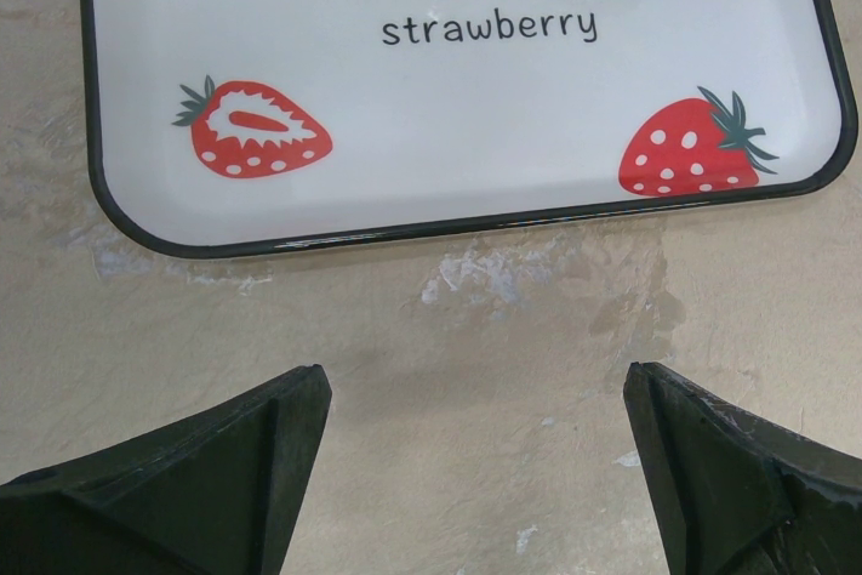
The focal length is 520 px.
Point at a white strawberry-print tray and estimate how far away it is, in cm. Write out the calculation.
Location: (314, 119)
Edges: (89, 124), (855, 124)
Span in the image = 855 - 89 = 766 px
True span: about 35.2 cm
Distance = focal length * true span / span in the image = 520 * 35.2 / 766 = 23.9 cm
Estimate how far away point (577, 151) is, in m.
0.25
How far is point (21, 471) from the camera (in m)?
0.21
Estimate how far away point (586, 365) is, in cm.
24.3
